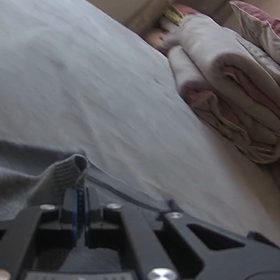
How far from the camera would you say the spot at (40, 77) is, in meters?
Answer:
Approximately 0.363 meters
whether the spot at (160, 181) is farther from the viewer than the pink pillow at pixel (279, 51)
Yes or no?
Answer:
No
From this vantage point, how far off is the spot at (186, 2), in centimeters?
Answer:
Approximately 197.4 centimeters
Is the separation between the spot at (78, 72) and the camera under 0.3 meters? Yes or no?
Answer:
No
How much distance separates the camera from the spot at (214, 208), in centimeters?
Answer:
Approximately 46.9 centimeters
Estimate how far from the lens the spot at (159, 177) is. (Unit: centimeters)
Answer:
Approximately 40.6 centimeters
